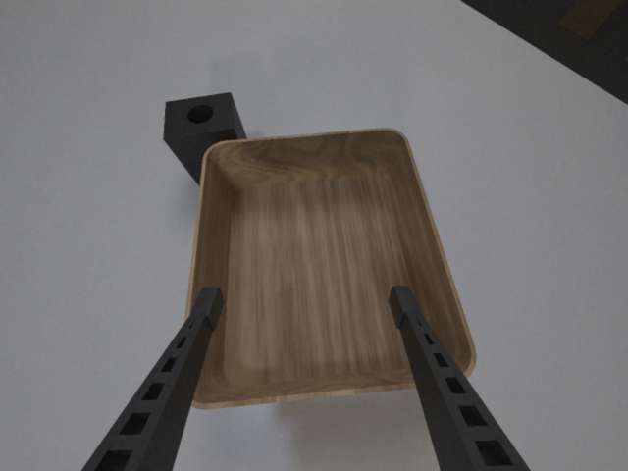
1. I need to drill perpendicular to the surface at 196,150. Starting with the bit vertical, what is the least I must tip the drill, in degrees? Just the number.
90
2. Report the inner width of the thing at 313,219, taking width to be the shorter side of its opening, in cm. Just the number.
17
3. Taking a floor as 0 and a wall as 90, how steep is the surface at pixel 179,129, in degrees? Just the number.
0
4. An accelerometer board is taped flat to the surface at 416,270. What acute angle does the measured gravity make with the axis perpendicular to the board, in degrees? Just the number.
90
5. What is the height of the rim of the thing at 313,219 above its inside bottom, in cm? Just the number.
7
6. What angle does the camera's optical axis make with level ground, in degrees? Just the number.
66
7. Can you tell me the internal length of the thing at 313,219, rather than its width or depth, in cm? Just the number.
19
